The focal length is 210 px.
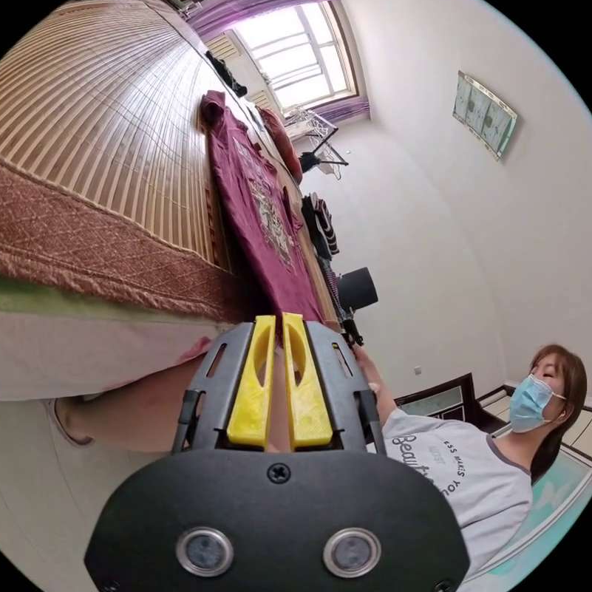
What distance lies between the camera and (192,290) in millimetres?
248

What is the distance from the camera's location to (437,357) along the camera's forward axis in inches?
107.89

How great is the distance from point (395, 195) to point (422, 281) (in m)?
1.680

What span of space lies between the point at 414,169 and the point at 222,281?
470.4 centimetres

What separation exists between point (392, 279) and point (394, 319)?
65.8 centimetres

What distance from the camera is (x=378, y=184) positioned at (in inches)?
141.76

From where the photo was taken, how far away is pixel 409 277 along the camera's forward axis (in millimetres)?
3160

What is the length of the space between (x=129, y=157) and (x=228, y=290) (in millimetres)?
255

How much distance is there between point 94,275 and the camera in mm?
124

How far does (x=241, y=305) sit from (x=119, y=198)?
0.255 m

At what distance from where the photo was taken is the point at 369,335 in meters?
3.187

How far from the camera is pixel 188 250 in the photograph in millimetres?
263

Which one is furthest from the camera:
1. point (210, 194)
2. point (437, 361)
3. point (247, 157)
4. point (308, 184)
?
point (308, 184)

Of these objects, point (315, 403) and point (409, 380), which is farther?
point (409, 380)

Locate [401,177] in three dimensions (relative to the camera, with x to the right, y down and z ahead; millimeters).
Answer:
(2098, -2342, 3479)

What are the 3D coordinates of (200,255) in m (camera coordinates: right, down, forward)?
(-0.142, -0.063, 0.290)

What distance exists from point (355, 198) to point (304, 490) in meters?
4.262

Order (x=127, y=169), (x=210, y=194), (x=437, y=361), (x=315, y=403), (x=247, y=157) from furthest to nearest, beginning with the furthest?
1. (x=437, y=361)
2. (x=247, y=157)
3. (x=210, y=194)
4. (x=127, y=169)
5. (x=315, y=403)

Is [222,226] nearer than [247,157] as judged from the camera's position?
Yes

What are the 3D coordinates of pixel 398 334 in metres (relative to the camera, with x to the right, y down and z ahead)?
(1.622, 0.571, 3.031)

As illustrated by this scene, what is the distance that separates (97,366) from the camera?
0.471ft

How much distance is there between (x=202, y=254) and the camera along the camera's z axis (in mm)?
301

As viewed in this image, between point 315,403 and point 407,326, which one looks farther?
point 407,326
